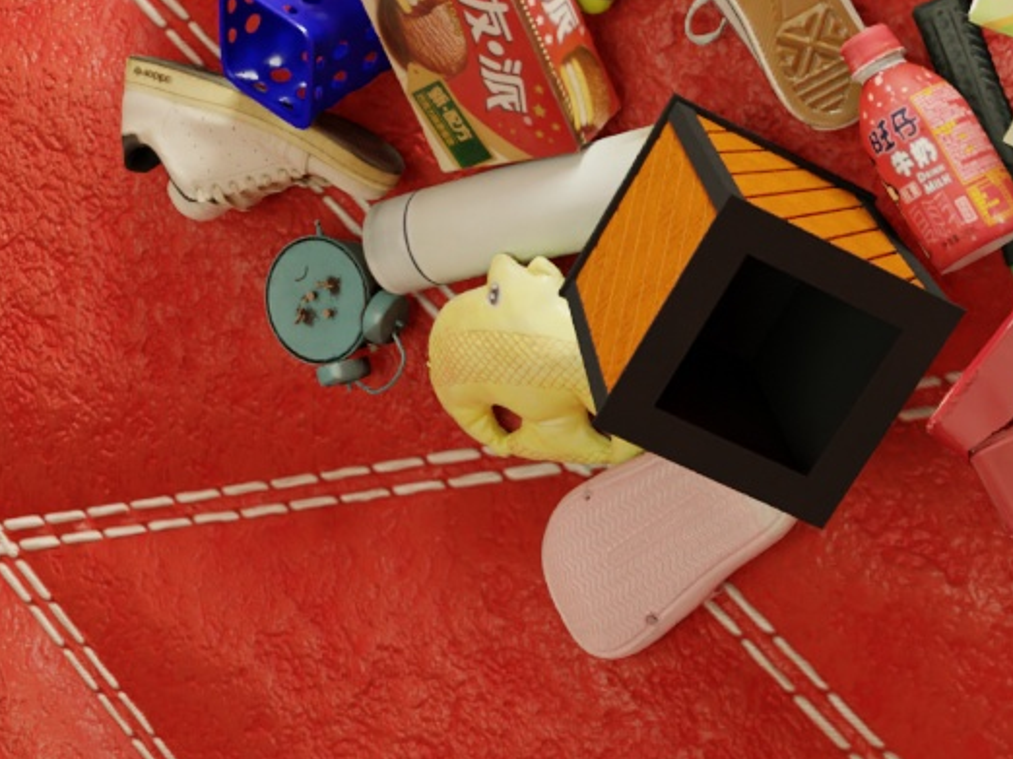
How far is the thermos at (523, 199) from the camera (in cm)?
113.6
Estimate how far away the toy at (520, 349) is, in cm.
113.4
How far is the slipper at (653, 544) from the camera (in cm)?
110.6
